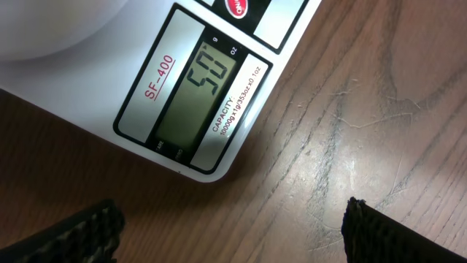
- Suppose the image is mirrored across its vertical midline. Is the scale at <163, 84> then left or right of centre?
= right
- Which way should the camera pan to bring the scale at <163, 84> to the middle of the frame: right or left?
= left
